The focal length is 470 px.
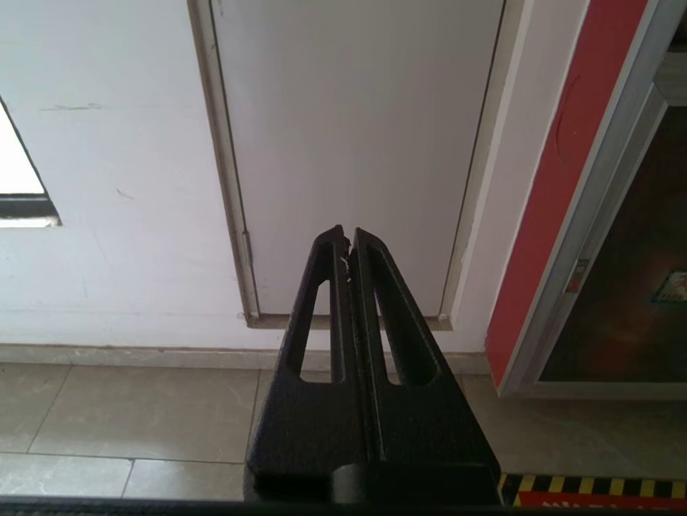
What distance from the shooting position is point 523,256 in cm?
104.2

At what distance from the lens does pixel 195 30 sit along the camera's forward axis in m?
0.809

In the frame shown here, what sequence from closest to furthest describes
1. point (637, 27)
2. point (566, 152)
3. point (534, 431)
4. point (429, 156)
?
point (637, 27)
point (566, 152)
point (429, 156)
point (534, 431)

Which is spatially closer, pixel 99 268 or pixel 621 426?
pixel 99 268

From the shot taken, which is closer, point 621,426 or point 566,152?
point 566,152

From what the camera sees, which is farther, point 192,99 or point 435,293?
point 435,293

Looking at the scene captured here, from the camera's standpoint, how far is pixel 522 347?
3.488ft

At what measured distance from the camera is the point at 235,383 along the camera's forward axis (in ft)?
4.475

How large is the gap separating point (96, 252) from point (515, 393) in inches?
43.44

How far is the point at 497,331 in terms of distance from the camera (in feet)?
3.941

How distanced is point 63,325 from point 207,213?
652 mm

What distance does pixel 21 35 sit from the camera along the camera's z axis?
0.803 m

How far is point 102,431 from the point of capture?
1229mm

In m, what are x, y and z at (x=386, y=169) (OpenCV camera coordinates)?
(0.090, -0.192, 1.021)

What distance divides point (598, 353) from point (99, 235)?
1203mm

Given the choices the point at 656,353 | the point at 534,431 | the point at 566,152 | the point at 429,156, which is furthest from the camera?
the point at 534,431

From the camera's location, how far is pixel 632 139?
2.457 ft

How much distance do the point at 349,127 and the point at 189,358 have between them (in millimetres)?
852

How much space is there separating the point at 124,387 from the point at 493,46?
50.63 inches

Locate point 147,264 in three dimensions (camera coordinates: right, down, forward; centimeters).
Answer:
(-50.4, 1.7, 116.0)

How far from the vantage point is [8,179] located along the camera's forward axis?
1.078 m

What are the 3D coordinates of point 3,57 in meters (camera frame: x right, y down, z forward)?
(-0.641, -0.377, 0.828)

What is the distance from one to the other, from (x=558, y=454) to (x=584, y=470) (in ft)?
0.212
